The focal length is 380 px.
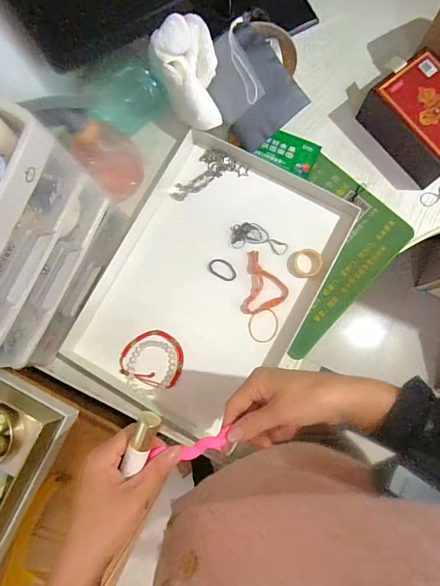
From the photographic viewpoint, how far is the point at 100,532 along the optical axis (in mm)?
283

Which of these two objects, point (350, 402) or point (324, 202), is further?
point (324, 202)

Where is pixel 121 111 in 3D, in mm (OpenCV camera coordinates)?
(-136, -251, 520)

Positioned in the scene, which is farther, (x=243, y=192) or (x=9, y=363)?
(x=243, y=192)

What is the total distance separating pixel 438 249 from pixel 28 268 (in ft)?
3.850

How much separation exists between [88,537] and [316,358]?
115.8 centimetres

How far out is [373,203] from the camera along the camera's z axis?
0.505 m

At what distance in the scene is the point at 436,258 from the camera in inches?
46.30

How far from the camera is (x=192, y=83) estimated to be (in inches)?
18.31

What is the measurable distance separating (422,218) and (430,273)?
2.689 ft

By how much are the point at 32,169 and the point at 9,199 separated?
0.032 m

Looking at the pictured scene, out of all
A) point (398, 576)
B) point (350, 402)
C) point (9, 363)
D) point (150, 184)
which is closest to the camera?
point (398, 576)

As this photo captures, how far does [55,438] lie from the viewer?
0.391 m

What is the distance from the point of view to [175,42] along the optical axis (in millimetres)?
434

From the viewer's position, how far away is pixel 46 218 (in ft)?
1.247

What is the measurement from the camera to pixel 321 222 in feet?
1.648

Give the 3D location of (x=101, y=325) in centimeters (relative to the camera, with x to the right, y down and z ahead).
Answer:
(-16.1, 4.4, 50.8)

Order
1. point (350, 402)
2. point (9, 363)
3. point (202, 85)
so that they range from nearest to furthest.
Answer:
point (350, 402), point (9, 363), point (202, 85)

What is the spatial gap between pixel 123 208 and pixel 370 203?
1.097ft

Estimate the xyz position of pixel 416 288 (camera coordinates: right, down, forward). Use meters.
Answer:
(0.670, -0.016, 1.282)

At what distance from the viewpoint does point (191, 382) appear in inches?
19.06

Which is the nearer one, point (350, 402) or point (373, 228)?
point (350, 402)

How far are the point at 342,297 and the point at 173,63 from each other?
0.358 m
